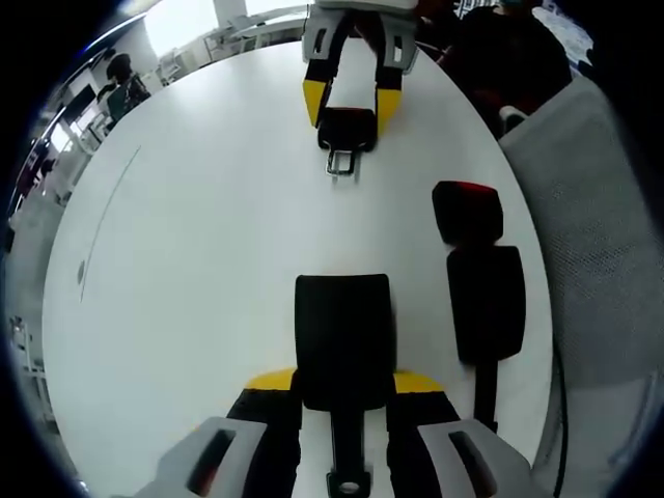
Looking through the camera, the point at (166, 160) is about 194 mm away.
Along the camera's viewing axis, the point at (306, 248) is 151 mm out.
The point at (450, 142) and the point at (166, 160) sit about 344 mm from each other.
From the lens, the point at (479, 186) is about 135 mm away.
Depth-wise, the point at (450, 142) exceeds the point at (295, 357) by 60 mm.
